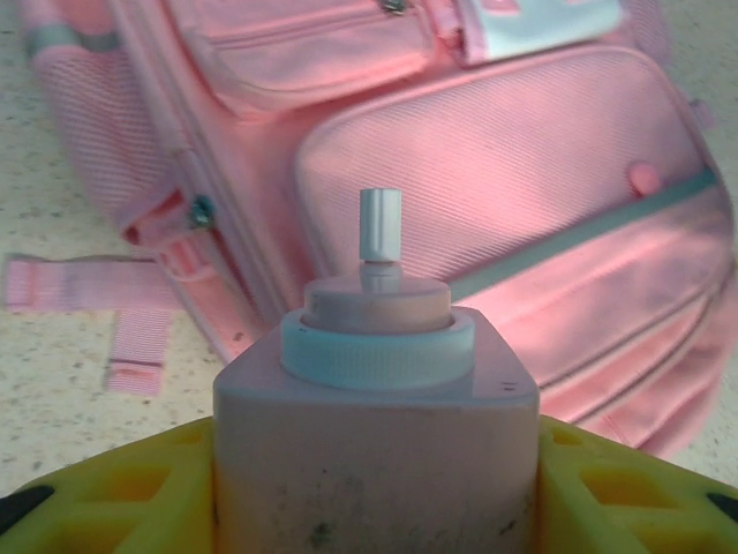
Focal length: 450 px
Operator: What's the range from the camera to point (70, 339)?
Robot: approx. 0.226 metres
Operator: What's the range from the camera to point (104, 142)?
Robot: approx. 0.191 metres
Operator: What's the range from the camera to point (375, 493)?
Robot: approx. 0.064 metres
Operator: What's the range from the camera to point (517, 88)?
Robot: approx. 0.224 metres
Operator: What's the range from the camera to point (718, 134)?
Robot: approx. 0.408 metres
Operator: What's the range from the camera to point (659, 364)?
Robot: approx. 0.229 metres
